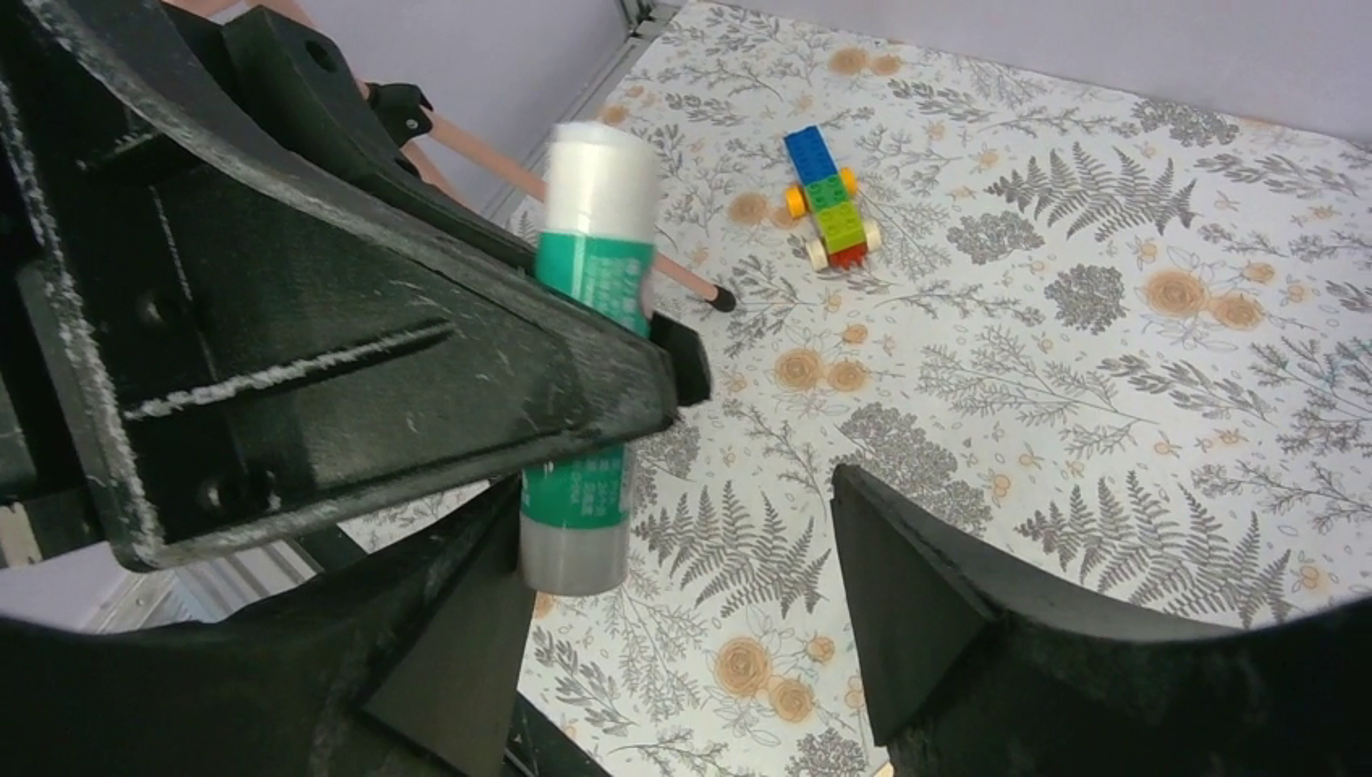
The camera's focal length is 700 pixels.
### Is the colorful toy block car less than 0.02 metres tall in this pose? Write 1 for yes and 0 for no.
0

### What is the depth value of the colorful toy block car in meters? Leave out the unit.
0.597

